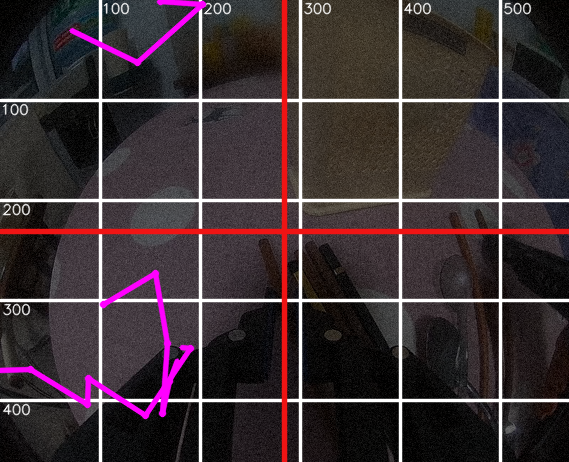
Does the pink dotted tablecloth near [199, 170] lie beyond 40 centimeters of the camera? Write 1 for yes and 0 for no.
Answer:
0
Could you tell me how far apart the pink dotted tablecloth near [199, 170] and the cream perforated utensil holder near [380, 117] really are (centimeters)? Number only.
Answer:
17
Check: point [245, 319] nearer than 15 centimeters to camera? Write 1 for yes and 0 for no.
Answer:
1
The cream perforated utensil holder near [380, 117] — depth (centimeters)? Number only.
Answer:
10
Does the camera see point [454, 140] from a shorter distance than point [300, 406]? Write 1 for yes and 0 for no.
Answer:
0
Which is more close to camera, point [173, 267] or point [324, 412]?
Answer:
point [324, 412]
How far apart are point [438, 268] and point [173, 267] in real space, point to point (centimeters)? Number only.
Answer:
20
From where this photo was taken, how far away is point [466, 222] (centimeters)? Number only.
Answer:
16
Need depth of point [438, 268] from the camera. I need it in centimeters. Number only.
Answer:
13
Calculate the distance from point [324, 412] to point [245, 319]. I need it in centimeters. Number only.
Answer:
7
